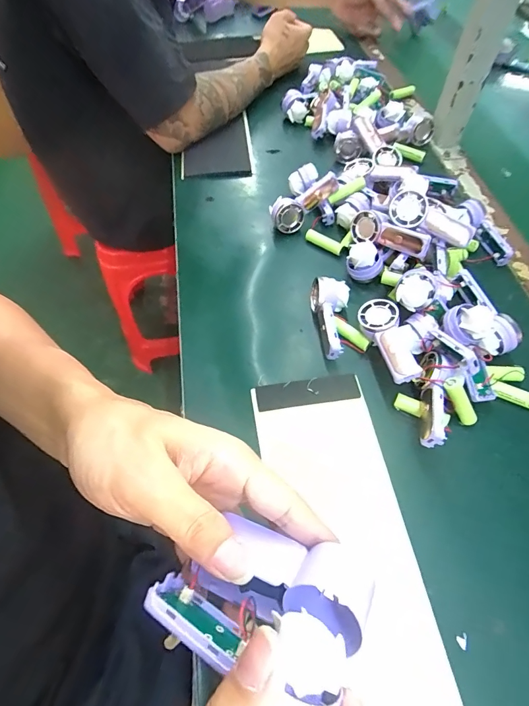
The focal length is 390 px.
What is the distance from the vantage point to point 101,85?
55.8 cm

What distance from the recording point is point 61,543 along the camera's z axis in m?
0.33

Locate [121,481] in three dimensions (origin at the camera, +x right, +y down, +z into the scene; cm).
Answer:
(-6.6, 5.9, 17.9)

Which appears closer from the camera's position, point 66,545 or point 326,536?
point 326,536

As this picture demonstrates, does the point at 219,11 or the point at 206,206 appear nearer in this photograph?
the point at 206,206

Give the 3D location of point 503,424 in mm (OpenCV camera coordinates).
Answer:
(226, 67, 365)

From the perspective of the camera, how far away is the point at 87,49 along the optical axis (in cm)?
51.6

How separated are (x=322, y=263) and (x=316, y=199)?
9.0 centimetres

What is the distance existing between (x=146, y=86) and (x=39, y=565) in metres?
0.58

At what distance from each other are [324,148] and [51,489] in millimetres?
603

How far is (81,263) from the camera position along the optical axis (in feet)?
5.09

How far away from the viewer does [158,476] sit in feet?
0.61

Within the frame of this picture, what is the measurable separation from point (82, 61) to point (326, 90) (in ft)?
1.23

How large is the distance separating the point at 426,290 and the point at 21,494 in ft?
1.30

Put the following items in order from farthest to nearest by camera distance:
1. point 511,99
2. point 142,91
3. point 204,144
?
point 511,99
point 204,144
point 142,91

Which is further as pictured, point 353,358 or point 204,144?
point 204,144

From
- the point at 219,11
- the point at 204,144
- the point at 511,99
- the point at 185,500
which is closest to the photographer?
the point at 185,500

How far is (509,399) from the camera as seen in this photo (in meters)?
0.37

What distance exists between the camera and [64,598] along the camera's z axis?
324mm

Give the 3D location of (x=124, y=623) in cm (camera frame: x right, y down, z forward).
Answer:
(-13.5, 26.2, 38.2)

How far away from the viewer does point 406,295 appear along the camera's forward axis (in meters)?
0.39

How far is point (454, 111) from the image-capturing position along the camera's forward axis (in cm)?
54.9

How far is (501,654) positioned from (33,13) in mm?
828
